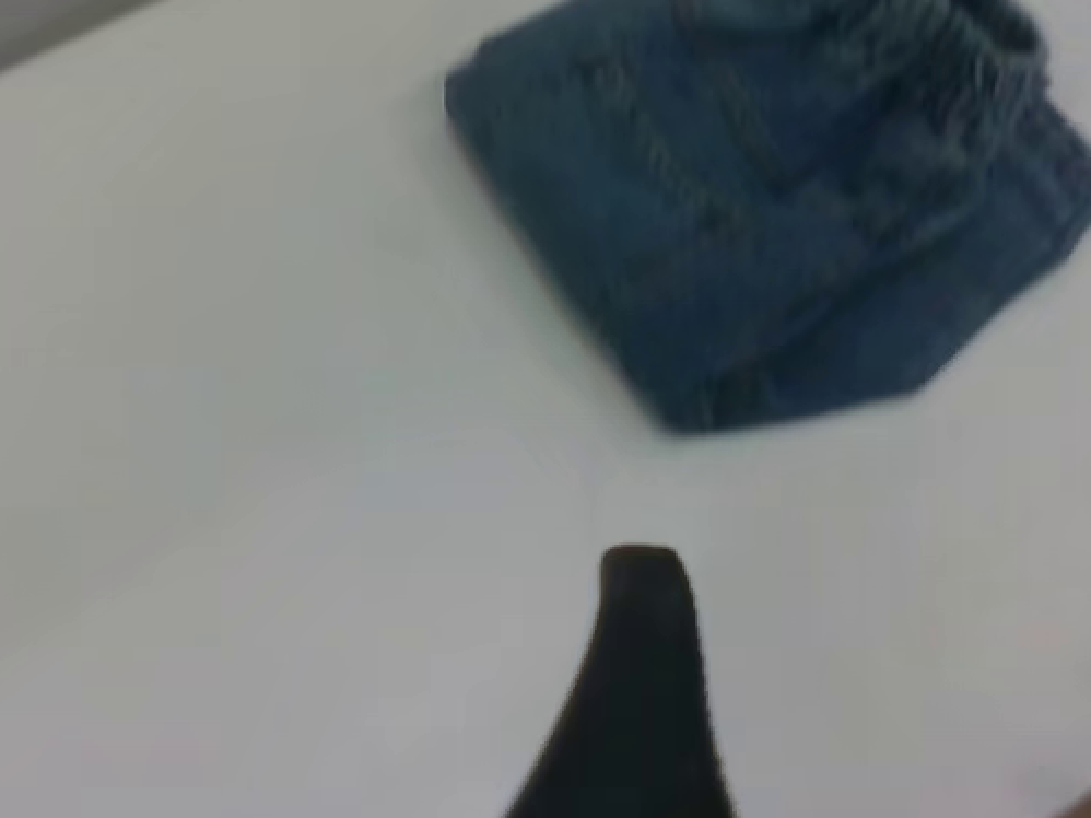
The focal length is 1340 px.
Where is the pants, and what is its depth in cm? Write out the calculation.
Location: (764, 158)
Edge pixels: (564, 297), (1031, 17)
Size in the image = √((1031 - 564)² + (297 - 17)²) = 545 px
Actual size ≈ 25.0 cm
Depth = focal length × actual size / size in the image = 1340 × 25.0 / 545 = 61.5 cm
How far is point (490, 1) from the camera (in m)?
0.725
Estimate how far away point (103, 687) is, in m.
0.574
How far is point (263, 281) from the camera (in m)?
0.657
